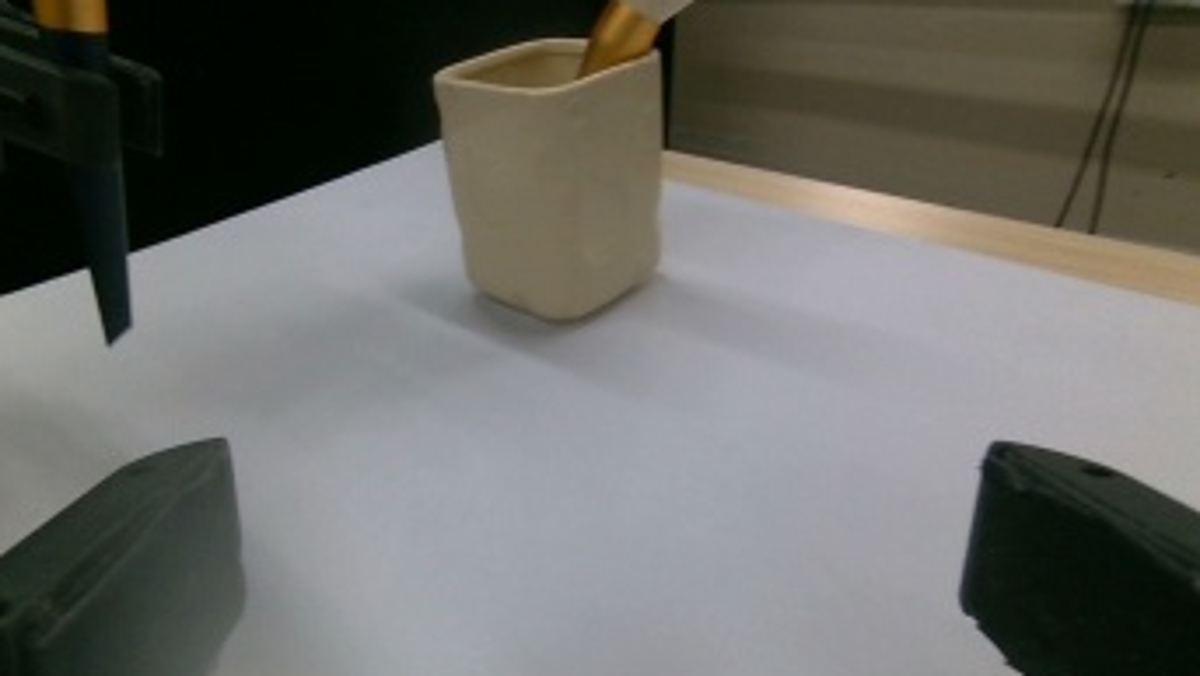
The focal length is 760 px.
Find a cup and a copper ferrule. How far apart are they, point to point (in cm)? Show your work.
Cup: pixel (551, 131), depth ≈ 30.3 cm
Copper ferrule: pixel (620, 40), depth ≈ 31.8 cm
Gap in the image plane ≈ 5.4 cm
Depth gap = 31.8 − 30.3 = 1.5 cm
Distance = √(gap in the image plane² + depth gap²) = √(5.4² + 1.5²) = 5.6 cm
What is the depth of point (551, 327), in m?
0.36
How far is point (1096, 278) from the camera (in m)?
0.38
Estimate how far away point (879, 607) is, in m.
0.21
